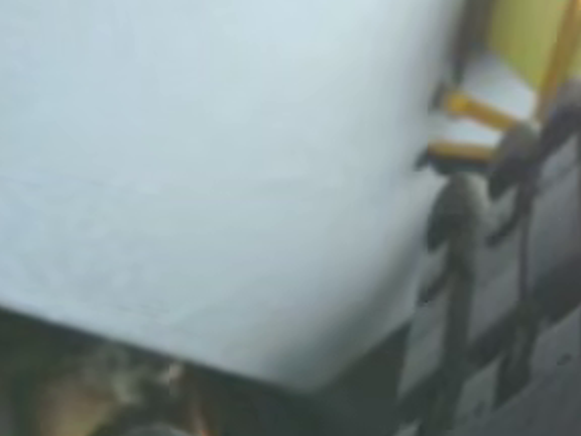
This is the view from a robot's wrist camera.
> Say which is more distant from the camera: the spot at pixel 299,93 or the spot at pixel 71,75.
the spot at pixel 299,93
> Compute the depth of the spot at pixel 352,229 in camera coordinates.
19.2 inches
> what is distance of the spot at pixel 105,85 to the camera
12.2 inches
